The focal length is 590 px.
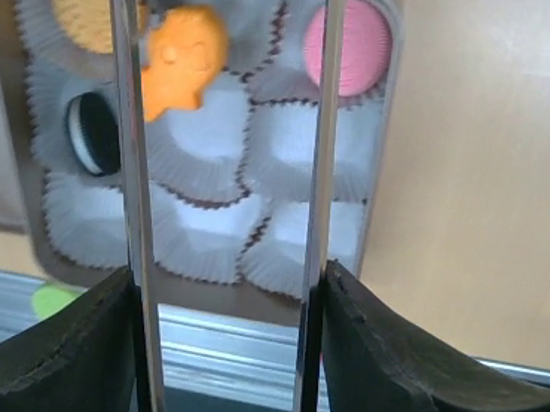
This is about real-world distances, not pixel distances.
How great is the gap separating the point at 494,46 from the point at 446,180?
0.075 metres

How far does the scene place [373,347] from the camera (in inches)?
3.54

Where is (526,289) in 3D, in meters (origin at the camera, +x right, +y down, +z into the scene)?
(0.148, 0.049, 0.350)

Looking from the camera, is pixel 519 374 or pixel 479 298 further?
pixel 519 374

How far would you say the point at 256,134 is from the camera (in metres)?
0.295

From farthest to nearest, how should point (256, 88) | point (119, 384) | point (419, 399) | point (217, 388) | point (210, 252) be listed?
point (217, 388)
point (210, 252)
point (256, 88)
point (119, 384)
point (419, 399)

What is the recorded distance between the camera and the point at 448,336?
14.99 inches

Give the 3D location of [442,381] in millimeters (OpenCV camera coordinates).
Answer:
(21, 22, 76)

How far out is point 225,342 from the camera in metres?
0.422

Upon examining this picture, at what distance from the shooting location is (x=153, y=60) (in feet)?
0.889

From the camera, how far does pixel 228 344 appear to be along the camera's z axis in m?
0.423

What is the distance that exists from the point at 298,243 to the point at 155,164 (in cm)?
9.8

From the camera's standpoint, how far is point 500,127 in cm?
29.9

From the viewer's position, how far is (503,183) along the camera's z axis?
1.036ft

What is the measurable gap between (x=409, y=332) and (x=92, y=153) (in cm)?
24.4

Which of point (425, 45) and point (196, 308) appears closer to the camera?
point (425, 45)

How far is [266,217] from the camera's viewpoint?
324 mm

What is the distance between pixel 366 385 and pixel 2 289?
41.7cm

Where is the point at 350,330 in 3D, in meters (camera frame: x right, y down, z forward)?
(0.013, 0.021, 0.100)

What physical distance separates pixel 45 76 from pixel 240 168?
0.113m

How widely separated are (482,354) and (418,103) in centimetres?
18.1

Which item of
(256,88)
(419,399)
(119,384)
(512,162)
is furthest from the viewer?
(512,162)

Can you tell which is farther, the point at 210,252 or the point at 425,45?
the point at 210,252
